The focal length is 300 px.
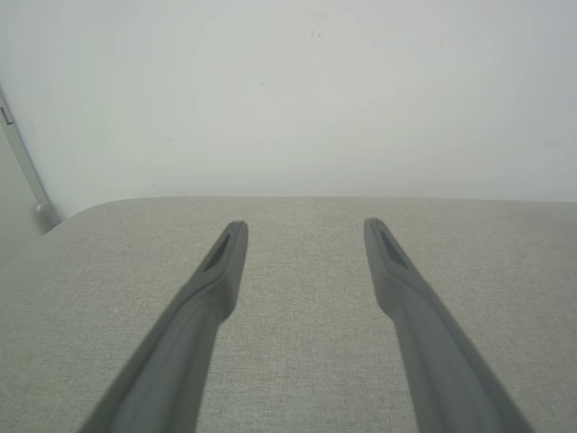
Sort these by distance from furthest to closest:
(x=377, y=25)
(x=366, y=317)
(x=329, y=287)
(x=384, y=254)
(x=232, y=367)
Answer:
(x=377, y=25), (x=329, y=287), (x=366, y=317), (x=232, y=367), (x=384, y=254)

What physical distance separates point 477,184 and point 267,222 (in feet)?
1.78

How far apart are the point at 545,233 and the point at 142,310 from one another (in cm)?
51.2

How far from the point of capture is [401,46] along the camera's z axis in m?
0.53

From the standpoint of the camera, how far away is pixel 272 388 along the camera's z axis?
0.743 feet

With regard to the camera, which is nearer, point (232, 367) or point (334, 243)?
point (232, 367)

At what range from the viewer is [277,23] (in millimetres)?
538

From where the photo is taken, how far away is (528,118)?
577mm

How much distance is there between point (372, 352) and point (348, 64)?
524mm

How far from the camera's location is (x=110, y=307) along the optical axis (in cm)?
30.6

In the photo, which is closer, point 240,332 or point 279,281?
point 240,332

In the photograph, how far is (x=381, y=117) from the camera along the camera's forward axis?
60.6cm

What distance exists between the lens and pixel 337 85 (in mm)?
582

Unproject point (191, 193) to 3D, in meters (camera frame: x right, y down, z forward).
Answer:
(-0.236, -0.057, 0.749)

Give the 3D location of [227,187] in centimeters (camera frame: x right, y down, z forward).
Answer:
(-14.5, -7.2, 72.7)

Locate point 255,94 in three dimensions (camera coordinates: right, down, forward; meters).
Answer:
(-0.067, -0.253, 0.609)

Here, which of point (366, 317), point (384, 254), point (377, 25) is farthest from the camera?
point (377, 25)

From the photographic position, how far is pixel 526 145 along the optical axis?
60.5 centimetres

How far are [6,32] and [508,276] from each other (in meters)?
0.96

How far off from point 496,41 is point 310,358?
65.5 cm

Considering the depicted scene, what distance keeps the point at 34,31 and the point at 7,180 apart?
0.33 meters

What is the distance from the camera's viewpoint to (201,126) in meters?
0.66

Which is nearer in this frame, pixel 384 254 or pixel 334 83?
pixel 384 254
